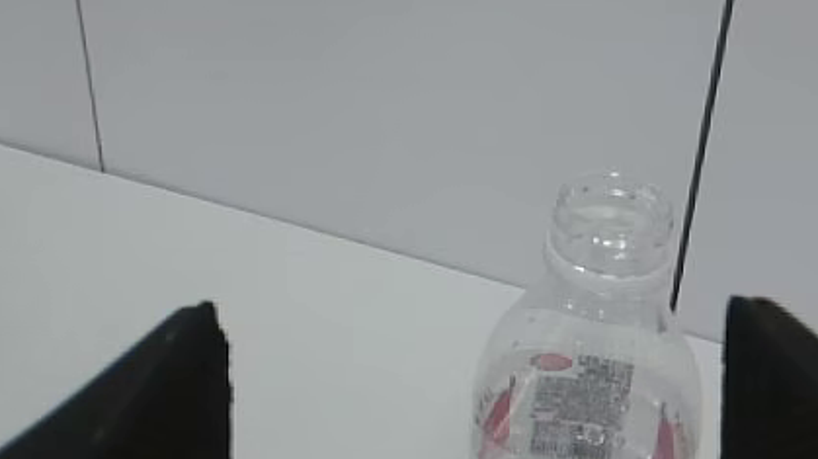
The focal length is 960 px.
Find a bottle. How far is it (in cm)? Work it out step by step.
Location: (584, 432)
Opposite edges: (472, 414), (698, 434)
Apparent span = sqrt((698 - 472)^2 + (434 - 414)^2) = 227 px
Actual span: about 5.9 cm
Depth = focal length * actual span / apparent span = 960 * 5.9 / 227 = 25.0 cm
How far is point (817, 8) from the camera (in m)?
0.439
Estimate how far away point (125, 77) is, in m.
0.632
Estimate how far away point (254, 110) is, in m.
0.601
